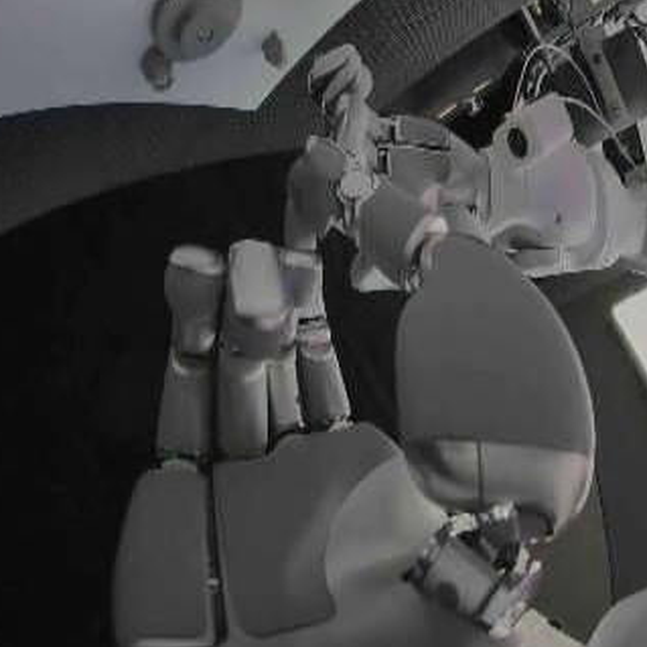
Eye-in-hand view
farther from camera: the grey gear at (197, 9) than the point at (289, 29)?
No.
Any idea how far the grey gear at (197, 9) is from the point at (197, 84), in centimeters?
8.9 cm.
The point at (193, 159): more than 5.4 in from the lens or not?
Yes.
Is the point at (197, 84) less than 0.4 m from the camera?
Yes.
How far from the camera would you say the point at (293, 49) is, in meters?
0.213 m.
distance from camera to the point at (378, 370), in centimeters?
122.0 cm.
